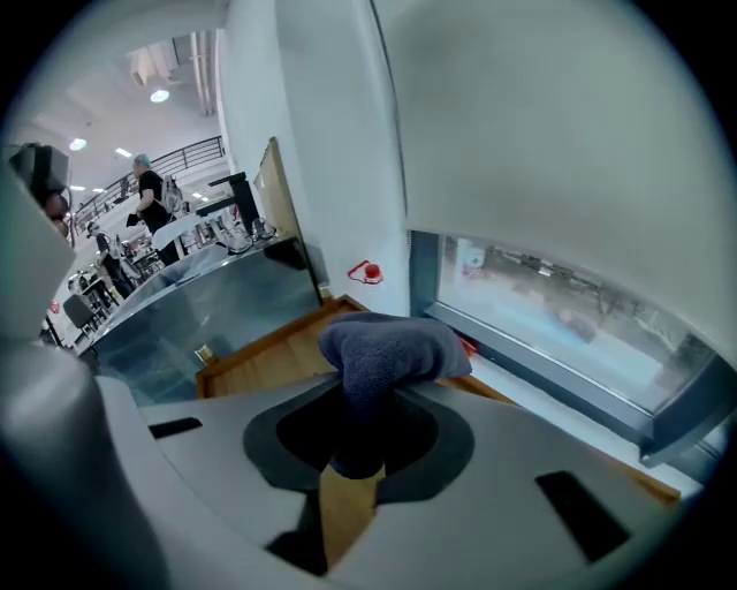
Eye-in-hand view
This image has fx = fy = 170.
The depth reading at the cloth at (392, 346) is 3.6in.
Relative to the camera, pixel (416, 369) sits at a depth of 3.6in.
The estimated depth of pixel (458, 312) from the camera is 23.0in.
